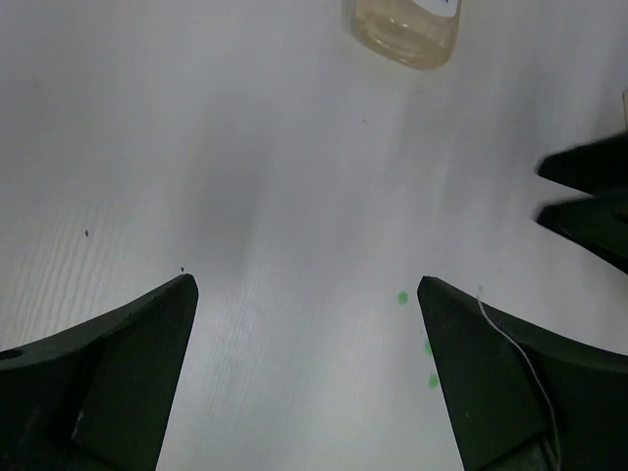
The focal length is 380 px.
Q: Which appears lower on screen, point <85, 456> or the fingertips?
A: point <85, 456>
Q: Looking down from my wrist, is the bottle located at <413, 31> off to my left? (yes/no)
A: no
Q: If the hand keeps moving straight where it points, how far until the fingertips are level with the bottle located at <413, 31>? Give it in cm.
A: 27 cm
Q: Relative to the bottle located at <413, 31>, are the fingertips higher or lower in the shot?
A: lower
